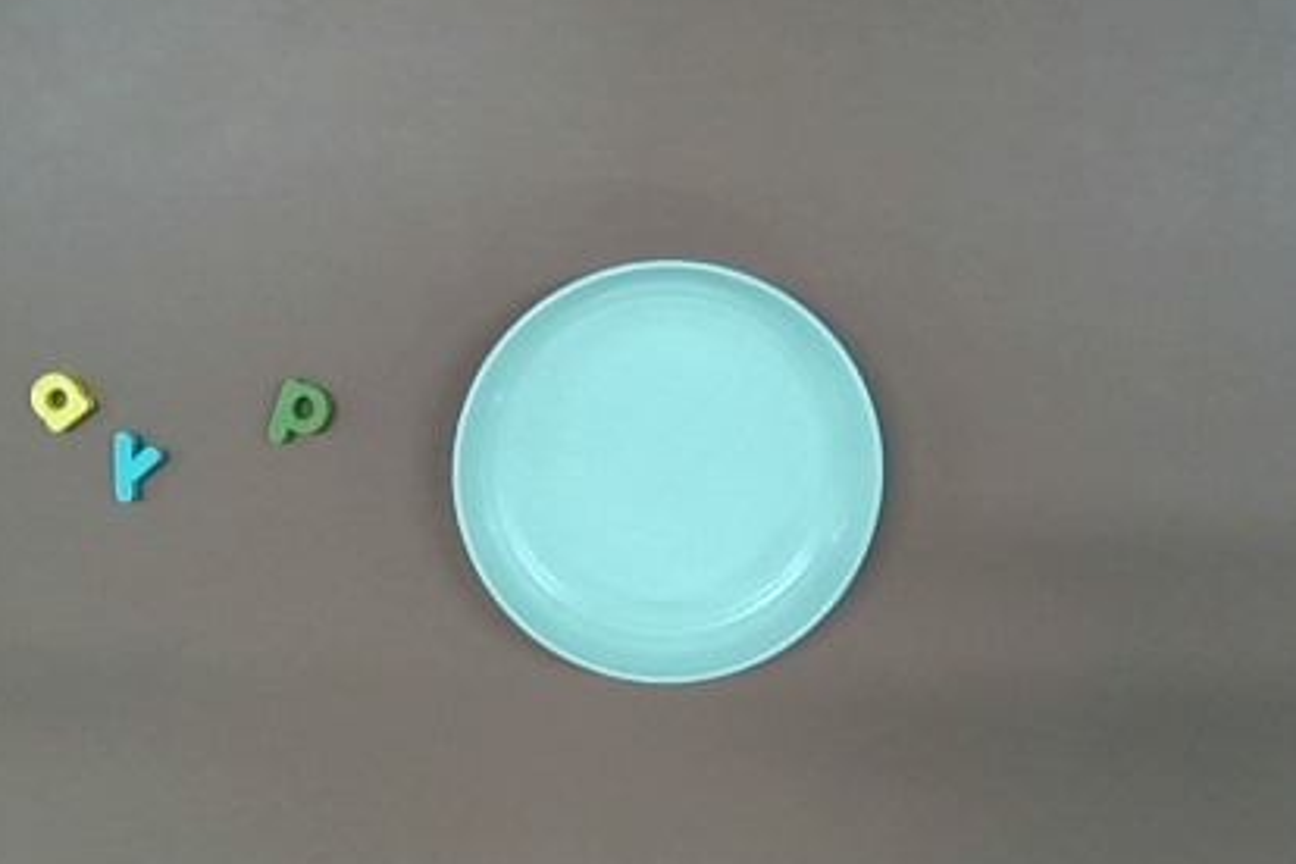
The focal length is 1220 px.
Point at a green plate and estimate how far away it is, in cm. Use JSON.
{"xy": [668, 436], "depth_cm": 57.8}
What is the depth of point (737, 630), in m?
0.591
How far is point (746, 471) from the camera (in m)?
0.580
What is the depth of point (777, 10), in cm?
53.7
